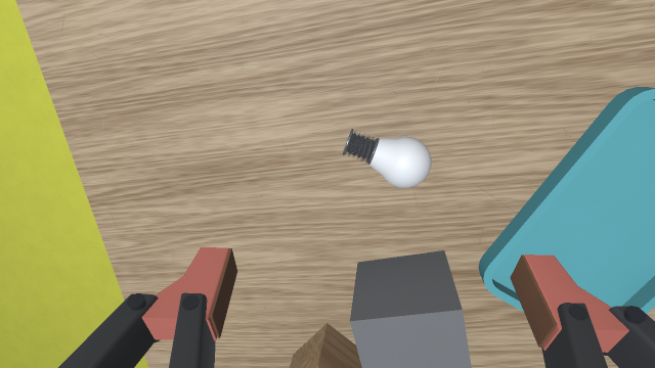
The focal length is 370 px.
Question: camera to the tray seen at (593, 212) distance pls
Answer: From where the picture was taken, the tray seen at (593, 212) is about 22.3 cm away.

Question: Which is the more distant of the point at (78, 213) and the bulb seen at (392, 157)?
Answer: Of the point at (78, 213) and the bulb seen at (392, 157), the one farther from the camera is the point at (78, 213).

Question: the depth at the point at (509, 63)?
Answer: The point at (509, 63) lies at roughly 20.6 cm from the camera.

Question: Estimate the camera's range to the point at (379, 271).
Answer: The distance from the camera to the point at (379, 271) comes out to 24.2 cm.

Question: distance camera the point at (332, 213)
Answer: The point at (332, 213) sits 25.1 cm from the camera.

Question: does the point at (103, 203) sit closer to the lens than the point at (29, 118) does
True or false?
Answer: true

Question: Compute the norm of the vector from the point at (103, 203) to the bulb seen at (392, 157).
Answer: The bulb seen at (392, 157) lies at a distance from the point at (103, 203) of about 21.4 cm.

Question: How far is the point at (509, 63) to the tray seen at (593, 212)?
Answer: The estimated distance from the tray seen at (593, 212) to the point at (509, 63) is 10.3 cm.

